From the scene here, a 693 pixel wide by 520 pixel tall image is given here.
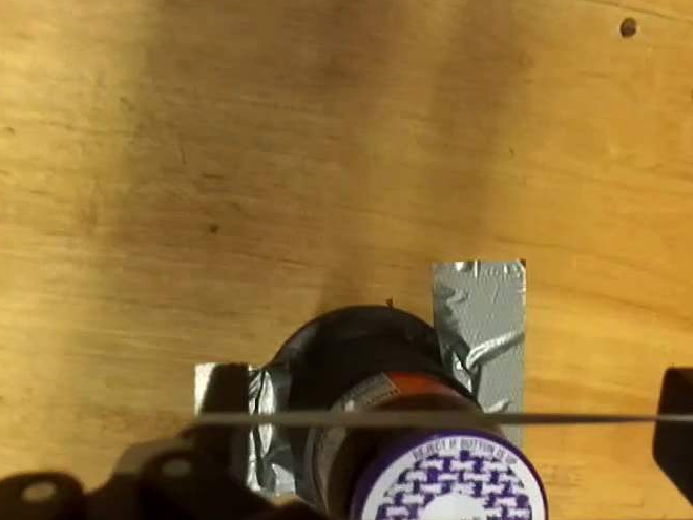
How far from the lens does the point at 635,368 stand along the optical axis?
1.322 ft

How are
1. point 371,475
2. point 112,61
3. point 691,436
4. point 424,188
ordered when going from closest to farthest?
1. point 691,436
2. point 371,475
3. point 112,61
4. point 424,188

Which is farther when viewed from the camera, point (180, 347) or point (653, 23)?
point (653, 23)

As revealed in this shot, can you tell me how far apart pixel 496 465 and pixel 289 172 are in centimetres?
17.1

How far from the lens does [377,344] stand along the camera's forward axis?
346mm

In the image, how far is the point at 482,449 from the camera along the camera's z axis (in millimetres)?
244

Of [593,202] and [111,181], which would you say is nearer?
[111,181]

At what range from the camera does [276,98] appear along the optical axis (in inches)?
13.91

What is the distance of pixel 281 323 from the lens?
36.4 centimetres

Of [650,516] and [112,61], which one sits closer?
[112,61]

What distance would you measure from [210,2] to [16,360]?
183 millimetres

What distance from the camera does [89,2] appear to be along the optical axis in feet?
1.094

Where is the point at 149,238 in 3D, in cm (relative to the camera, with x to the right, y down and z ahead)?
(-9.0, -1.0, 34.8)

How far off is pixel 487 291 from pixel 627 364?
0.282 feet

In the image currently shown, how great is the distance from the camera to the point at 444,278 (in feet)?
1.241

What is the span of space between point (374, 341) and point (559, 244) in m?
0.110

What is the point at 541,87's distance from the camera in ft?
1.238

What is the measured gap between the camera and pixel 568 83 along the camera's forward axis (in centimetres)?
38.0

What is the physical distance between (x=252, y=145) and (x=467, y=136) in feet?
0.338

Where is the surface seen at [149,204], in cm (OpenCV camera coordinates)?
(-8.9, -2.5, 34.6)

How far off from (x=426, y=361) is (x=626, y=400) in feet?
0.429

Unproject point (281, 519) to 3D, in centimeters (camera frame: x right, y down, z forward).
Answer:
(-0.8, 3.2, 9.3)

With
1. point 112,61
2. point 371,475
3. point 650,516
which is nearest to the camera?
point 371,475
